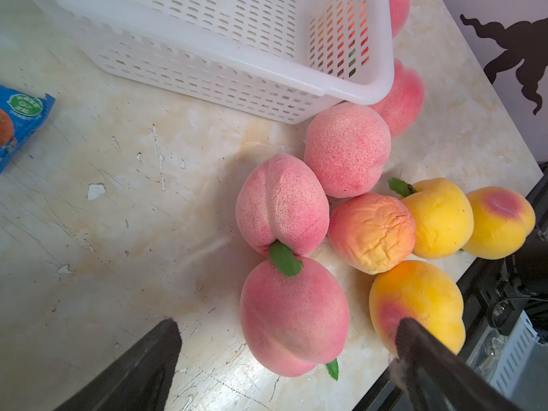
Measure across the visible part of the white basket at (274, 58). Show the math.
Physical size ~ 23.3 cm
Edge pixels: (94, 62), (393, 62)
Size in pixels = 393 - 94 = 299 px
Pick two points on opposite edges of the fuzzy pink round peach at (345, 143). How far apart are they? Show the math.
Physical size ~ 7.5 cm
Edge pixels: (324, 110), (373, 185)
Size in pixels = sqrt((373 - 324)**2 + (185 - 110)**2) = 90 px
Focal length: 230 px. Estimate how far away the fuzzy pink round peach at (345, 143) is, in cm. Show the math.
Depth = focal length * physical size / size in pixels = 230 * 7.5 / 90 = 19.2 cm
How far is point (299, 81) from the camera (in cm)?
14.4
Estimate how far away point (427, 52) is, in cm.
41.2
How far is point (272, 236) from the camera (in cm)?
16.8
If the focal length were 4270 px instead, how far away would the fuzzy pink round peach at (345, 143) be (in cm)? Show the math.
Depth = focal length * physical size / size in pixels = 4270 * 7.5 / 90 = 355.8 cm
